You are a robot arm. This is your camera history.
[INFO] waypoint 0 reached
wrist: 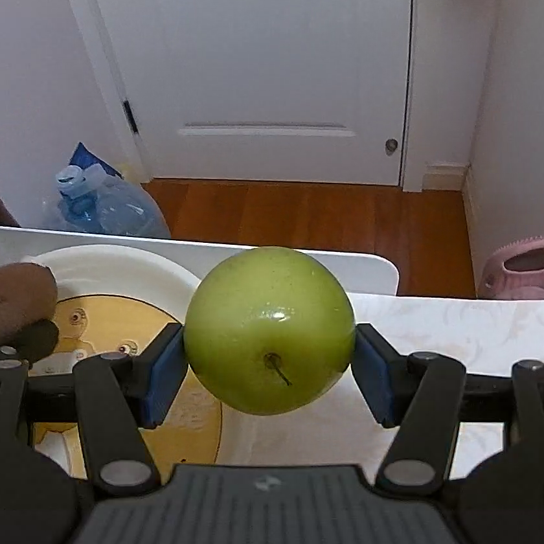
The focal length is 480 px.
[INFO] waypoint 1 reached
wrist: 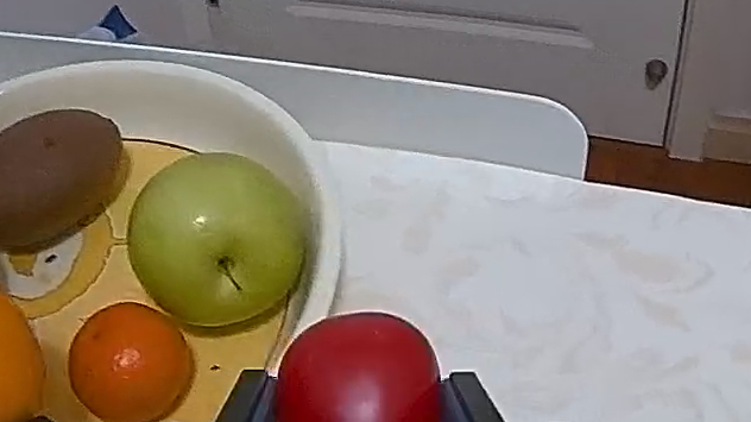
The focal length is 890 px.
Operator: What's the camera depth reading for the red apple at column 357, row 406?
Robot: ~12.8 centimetres
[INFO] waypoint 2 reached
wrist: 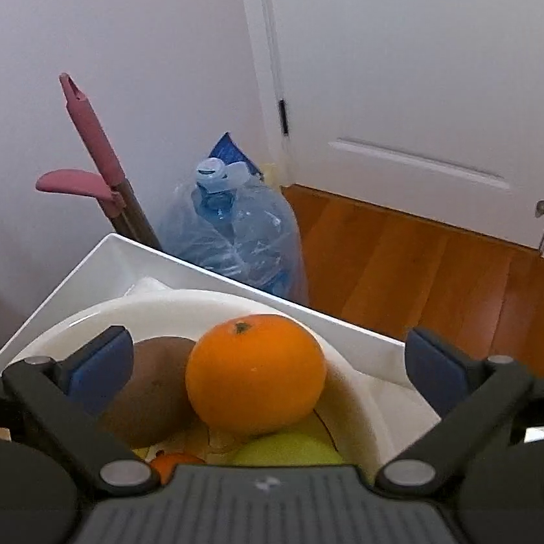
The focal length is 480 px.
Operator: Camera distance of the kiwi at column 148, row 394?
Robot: ~19.7 centimetres
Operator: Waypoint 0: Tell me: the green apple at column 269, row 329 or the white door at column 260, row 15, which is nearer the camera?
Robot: the green apple
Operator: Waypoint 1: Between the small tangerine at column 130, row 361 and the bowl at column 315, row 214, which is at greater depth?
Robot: the bowl
